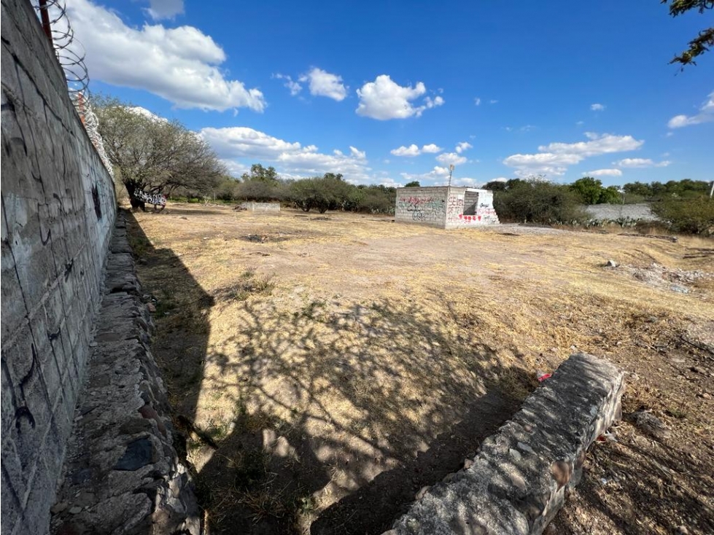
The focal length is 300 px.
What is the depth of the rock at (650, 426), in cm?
270.9
